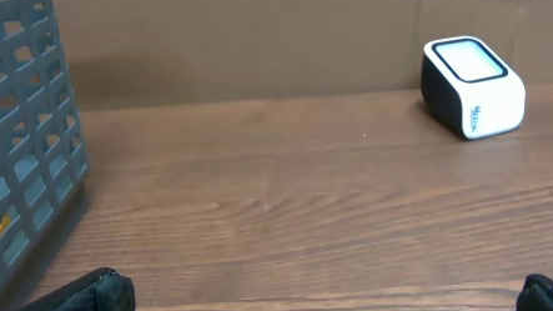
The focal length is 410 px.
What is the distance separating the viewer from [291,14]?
57.4cm

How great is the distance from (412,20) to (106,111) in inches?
18.70

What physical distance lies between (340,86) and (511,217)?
13.45 inches

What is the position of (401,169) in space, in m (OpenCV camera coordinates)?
(0.135, 0.015, 0.426)

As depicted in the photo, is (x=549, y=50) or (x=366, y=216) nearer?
(x=366, y=216)

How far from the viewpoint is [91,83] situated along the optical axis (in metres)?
0.658

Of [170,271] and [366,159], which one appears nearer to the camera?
[170,271]

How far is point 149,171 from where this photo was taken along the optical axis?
47.8 cm

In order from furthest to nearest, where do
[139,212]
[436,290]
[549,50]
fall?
[549,50] > [139,212] > [436,290]

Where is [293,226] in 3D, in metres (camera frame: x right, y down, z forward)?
(0.017, 0.064, 0.369)

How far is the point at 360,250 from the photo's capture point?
33.4 cm

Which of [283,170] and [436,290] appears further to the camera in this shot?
[283,170]

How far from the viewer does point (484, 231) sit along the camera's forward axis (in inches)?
13.11

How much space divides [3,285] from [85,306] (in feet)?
0.808

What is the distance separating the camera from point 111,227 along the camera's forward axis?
0.398 meters

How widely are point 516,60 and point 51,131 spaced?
23.64 inches

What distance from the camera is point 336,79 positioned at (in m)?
0.616

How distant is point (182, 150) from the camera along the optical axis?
0.513 m

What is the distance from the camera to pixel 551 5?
528mm

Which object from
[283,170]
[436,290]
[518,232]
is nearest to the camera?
[436,290]

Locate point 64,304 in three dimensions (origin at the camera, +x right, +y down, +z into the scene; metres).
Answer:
(-0.039, 0.027, 0.080)

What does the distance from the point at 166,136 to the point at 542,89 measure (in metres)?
0.539

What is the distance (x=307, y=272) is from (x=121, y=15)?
0.473 meters
